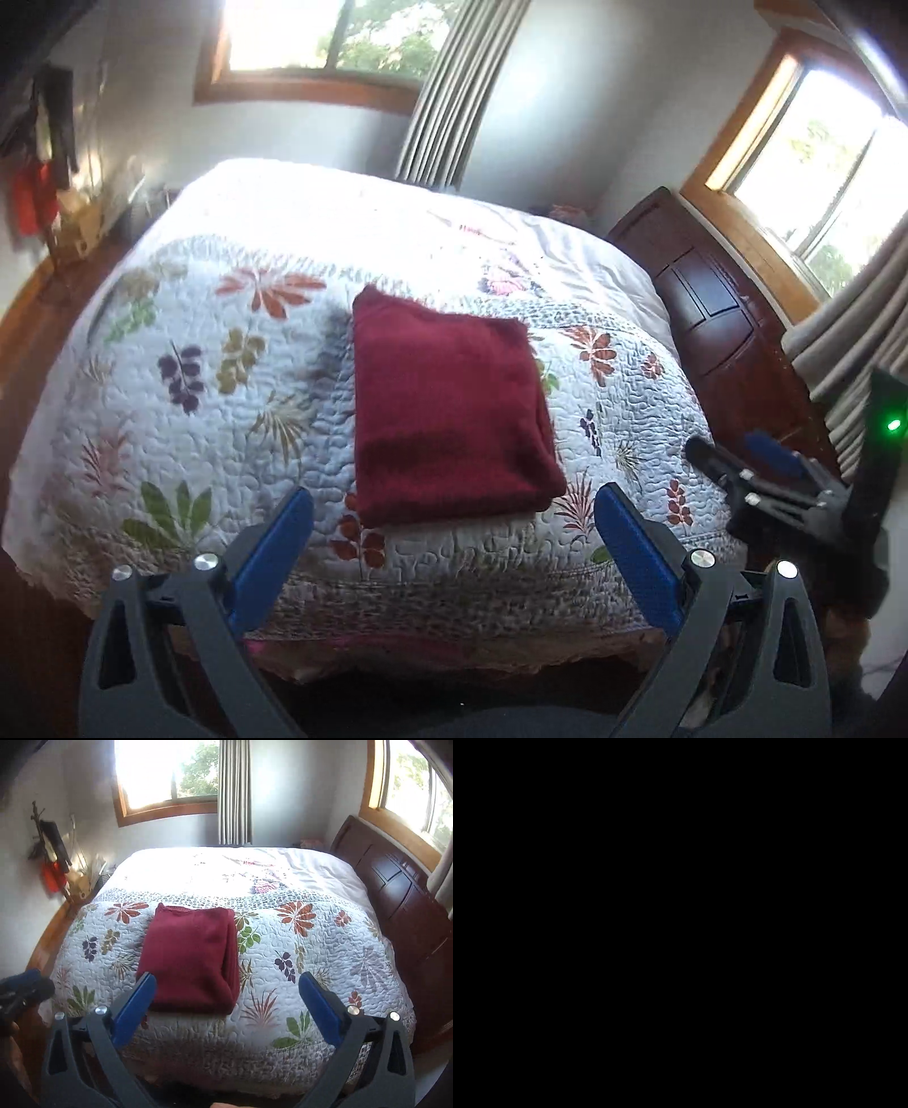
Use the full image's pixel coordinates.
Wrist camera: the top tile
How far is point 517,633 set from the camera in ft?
1.41

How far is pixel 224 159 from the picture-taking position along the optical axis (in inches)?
57.90

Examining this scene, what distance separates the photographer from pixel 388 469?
401 millimetres

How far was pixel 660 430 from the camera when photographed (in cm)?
68.9

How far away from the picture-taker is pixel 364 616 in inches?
14.19

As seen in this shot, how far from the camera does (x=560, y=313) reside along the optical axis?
0.80m

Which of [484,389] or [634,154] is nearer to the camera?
[484,389]

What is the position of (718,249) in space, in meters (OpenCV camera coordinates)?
(1.167, -0.601, 1.119)

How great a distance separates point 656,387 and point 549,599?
1.845ft

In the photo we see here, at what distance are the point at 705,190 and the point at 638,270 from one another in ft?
2.23

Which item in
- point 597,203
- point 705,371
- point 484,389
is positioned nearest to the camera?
point 484,389

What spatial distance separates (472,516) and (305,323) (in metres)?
0.36

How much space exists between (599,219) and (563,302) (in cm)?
163.9

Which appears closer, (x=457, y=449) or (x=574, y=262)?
(x=457, y=449)

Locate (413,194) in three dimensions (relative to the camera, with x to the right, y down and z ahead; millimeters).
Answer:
(-161, -775, 1261)

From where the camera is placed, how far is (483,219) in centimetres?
129.0

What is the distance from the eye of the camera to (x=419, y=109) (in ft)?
4.74
